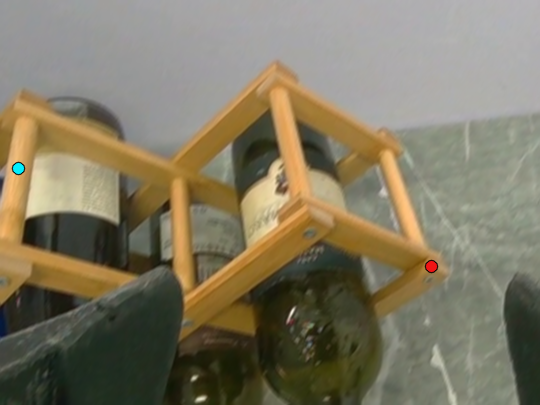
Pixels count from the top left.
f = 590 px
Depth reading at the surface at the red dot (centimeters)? 35.8 centimeters
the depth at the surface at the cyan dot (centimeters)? 34.9 centimeters
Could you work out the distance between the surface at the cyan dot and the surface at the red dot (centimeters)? 24.6 centimeters
